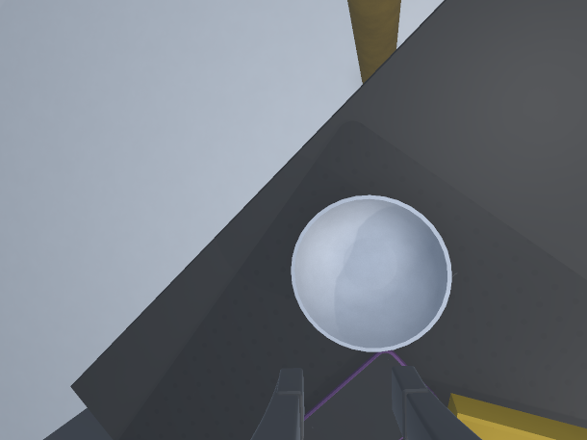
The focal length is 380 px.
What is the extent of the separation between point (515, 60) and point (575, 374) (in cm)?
26.2

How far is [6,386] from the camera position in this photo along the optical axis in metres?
1.45

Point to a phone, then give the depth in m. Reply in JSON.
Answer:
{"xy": [357, 409], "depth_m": 0.343}

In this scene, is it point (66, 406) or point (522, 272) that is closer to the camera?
point (522, 272)

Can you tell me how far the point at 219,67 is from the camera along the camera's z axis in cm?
117.5

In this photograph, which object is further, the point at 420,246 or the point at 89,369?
the point at 89,369

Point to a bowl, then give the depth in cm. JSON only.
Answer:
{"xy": [371, 273], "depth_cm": 33.6}

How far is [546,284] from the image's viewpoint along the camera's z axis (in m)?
0.31

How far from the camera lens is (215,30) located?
1170 millimetres

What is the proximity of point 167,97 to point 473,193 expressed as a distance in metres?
1.12

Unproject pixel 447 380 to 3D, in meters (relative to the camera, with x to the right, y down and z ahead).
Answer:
(0.136, 0.141, 0.331)

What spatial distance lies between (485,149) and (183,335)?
33.5 centimetres

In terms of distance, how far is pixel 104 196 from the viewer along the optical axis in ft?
4.26

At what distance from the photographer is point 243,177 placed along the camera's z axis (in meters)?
1.18

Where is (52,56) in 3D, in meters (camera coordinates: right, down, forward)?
(-0.830, -0.564, 1.311)

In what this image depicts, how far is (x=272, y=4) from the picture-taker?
3.686ft

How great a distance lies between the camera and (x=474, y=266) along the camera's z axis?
1.049 ft

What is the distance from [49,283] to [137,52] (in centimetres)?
86.9
